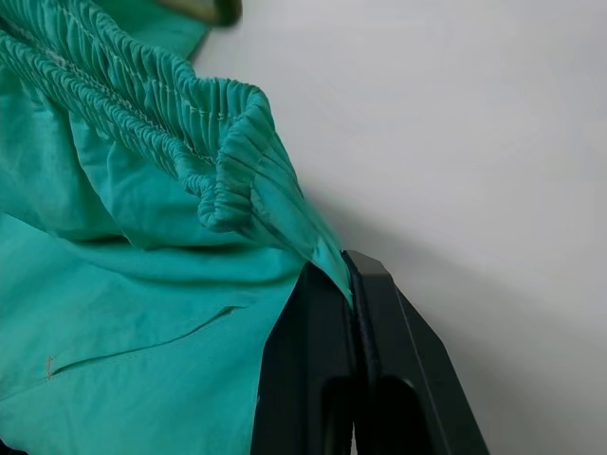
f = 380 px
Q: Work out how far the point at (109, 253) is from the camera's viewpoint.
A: It's roughly 5.6 in from the lens.
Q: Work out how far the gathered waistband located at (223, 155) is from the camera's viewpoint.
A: It's roughly 2.9 in from the lens.
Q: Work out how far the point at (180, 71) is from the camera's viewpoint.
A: It's roughly 3.2 in from the lens.
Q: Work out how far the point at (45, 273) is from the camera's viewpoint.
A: It's roughly 6.0 in from the lens.
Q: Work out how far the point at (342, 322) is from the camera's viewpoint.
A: It's roughly 2.6 in from the lens.
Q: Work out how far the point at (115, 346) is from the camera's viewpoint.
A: It's roughly 5.1 in from the lens.
